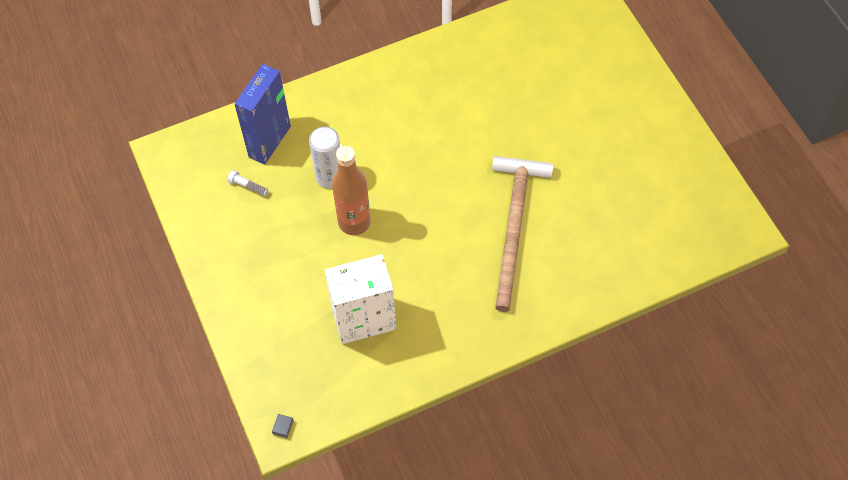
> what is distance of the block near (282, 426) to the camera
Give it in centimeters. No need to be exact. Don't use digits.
One hundred ninety-eight centimetres
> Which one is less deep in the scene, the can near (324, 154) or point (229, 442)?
The can near (324, 154)
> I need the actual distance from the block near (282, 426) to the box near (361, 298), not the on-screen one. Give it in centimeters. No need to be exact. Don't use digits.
Twenty-six centimetres
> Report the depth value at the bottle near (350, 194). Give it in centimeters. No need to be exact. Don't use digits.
Two hundred three centimetres
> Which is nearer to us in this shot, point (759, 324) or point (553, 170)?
Point (553, 170)
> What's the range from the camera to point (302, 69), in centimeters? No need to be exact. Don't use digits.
Three hundred forty-three centimetres
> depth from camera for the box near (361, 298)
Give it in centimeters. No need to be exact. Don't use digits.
One hundred ninety-two centimetres
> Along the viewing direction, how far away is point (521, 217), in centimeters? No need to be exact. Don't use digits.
Two hundred fifteen centimetres
